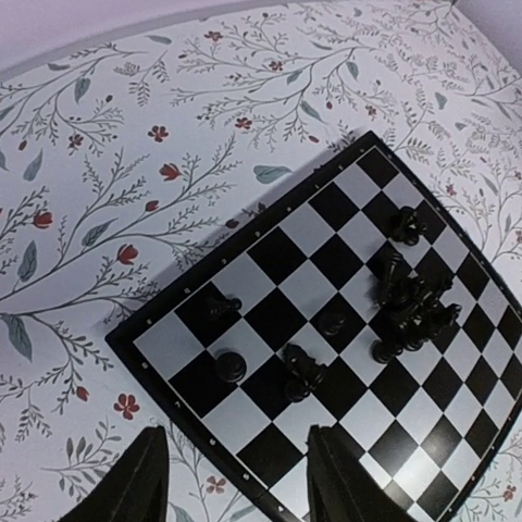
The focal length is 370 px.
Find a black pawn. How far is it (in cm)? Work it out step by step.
Position in the image: (232, 367)
Edge pixels: (231, 351), (231, 383)
Apparent size = 383 - 351 = 32 px
Physical size ≈ 2.0 cm
Distance = focal length · physical size / apparent size = 370 · 2.0 / 32 = 23.1 cm
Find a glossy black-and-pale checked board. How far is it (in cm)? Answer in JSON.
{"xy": [425, 419], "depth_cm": 23.1}
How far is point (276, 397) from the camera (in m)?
0.224
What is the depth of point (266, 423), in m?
0.217
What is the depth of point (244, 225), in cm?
27.8
